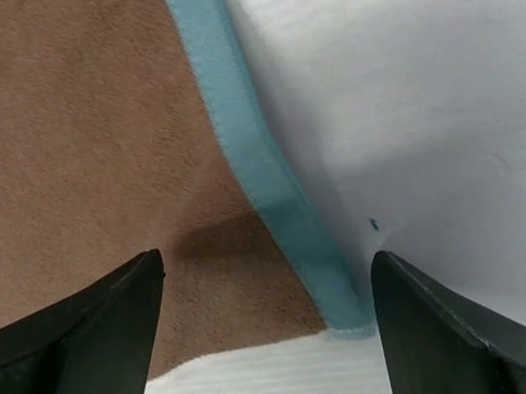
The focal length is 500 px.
Operator: what's the forward distance to the teal border strip @ [224, 82] from the fingertips along the gripper's pointing direction
Report lengths in metres.
Robot: roughly 0.036 meters
Operator: The gripper needs to line up with the teal border strip @ [224, 82]; what side-to-side move does that take in metres?
Robot: left by 0.012 meters
